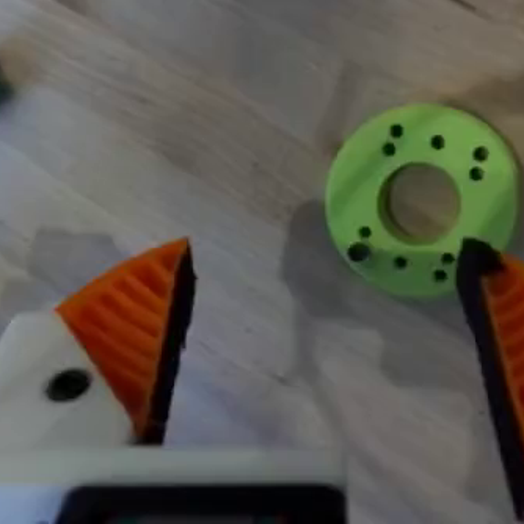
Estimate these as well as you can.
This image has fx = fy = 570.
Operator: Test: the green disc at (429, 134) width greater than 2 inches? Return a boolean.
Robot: True
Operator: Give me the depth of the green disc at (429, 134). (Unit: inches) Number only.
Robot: 9.9
